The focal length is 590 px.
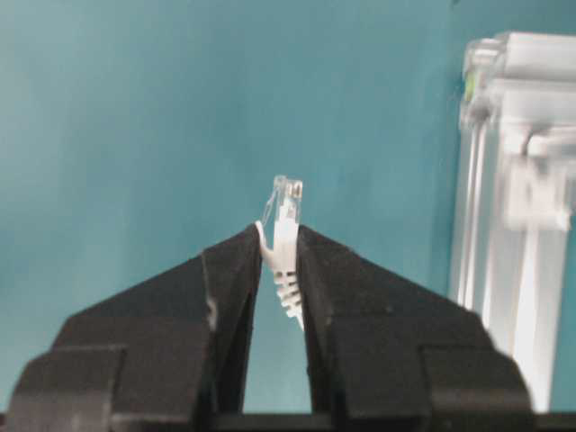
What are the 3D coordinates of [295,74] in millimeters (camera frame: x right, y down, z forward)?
(2, -55, 212)

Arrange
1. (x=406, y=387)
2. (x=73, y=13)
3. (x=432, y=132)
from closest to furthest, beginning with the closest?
(x=406, y=387) < (x=73, y=13) < (x=432, y=132)

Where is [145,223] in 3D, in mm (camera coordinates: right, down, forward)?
(-52, -1, 212)

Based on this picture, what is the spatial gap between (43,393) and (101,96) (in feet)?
0.506

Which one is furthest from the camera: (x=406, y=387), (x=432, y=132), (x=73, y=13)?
(x=432, y=132)

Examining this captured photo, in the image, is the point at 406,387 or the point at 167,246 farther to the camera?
the point at 167,246

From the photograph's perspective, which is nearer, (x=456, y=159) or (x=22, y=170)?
(x=22, y=170)

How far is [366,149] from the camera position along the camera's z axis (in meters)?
0.220

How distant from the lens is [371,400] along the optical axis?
69 mm

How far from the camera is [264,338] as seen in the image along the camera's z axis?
224 millimetres

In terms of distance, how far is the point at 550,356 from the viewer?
0.218m

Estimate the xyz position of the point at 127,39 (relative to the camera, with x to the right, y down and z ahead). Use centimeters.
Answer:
(-5.6, -6.5, 20.1)

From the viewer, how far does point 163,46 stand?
0.203 m

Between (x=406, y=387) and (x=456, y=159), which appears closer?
(x=406, y=387)

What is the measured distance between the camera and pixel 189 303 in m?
0.089

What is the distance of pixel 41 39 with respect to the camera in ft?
0.647

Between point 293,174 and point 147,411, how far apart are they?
0.517 feet

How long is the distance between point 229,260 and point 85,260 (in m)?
0.113

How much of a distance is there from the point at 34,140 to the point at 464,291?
163 millimetres

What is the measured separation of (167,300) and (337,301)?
1.03 inches

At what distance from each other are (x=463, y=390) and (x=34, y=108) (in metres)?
0.179

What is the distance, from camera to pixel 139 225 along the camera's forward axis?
21.1 cm

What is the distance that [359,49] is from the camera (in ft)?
0.701
